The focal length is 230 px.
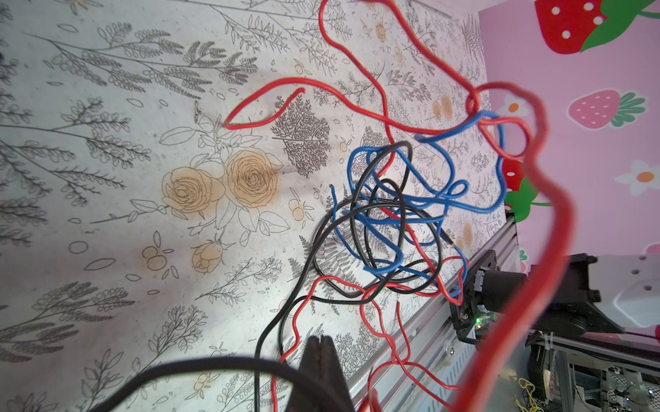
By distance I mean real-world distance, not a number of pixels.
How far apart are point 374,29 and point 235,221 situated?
0.26 m

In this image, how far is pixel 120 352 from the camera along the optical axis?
11.6 cm

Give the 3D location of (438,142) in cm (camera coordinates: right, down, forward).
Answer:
(17.8, -10.4, 34.9)

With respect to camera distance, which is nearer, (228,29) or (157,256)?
(157,256)

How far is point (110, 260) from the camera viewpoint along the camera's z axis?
11.6 cm

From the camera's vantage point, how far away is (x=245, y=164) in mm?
161

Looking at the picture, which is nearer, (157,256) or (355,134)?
(157,256)

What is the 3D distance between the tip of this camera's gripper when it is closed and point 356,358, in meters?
0.15

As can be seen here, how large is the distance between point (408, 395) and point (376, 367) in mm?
69

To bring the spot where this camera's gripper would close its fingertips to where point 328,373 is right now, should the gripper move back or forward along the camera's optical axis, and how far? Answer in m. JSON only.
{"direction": "back", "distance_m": 0.022}

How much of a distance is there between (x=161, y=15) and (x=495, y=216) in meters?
0.61

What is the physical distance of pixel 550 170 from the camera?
517 mm

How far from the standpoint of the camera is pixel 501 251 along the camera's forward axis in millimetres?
499

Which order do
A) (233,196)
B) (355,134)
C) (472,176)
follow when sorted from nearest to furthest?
(233,196) → (355,134) → (472,176)

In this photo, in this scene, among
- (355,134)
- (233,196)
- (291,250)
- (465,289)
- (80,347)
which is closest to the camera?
(80,347)

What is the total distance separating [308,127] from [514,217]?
64.0 centimetres

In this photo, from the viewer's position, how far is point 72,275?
10.8cm

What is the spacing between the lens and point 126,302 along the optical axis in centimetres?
11.9

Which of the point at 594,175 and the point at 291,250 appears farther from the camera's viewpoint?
the point at 594,175

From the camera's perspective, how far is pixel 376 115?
0.25m

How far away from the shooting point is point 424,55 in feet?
1.09

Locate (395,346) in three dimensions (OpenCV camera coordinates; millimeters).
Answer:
(83, 135, 255)

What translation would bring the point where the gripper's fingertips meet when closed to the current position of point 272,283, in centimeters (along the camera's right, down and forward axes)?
(-3.4, -0.5, 7.5)

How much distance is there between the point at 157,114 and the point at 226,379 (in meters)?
0.16

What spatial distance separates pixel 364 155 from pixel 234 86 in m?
0.14

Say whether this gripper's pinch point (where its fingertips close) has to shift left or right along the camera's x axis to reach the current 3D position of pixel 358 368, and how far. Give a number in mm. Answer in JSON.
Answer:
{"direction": "right", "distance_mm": 37}

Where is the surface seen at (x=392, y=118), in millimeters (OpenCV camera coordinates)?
(86, -110, 277)
